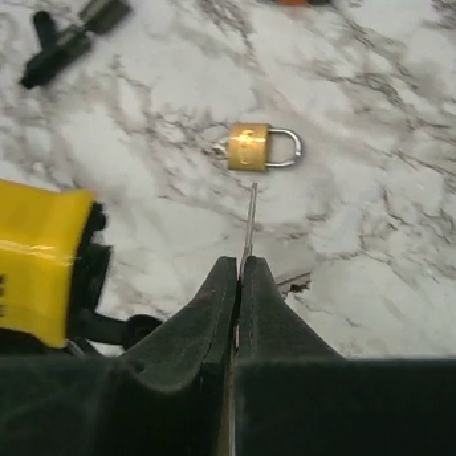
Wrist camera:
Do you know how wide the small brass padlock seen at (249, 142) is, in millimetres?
Around 35 mm

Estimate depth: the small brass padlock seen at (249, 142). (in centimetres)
Around 39.0 cm

